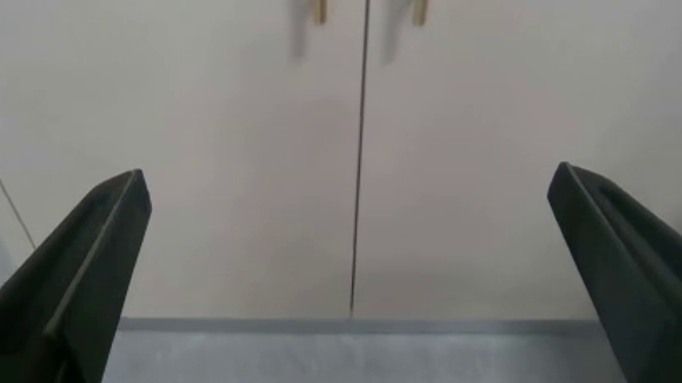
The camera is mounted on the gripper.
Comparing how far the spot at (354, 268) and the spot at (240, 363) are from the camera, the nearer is the spot at (354, 268).
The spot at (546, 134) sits 545 mm from the camera.
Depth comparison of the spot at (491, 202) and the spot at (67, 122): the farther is the spot at (491, 202).
